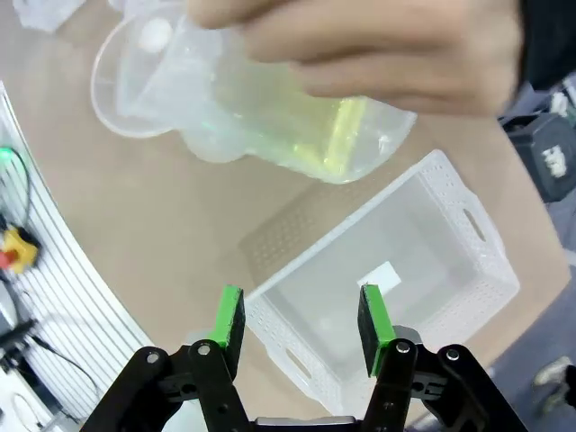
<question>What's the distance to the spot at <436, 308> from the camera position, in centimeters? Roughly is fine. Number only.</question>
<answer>42</answer>
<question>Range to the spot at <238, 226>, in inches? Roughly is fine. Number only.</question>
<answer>16</answer>
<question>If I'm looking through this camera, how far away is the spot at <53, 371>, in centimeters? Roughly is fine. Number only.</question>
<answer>60</answer>
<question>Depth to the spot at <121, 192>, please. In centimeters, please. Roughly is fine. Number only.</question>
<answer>42</answer>
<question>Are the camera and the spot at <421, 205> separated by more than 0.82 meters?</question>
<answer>no</answer>
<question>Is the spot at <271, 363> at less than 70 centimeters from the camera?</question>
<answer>yes</answer>
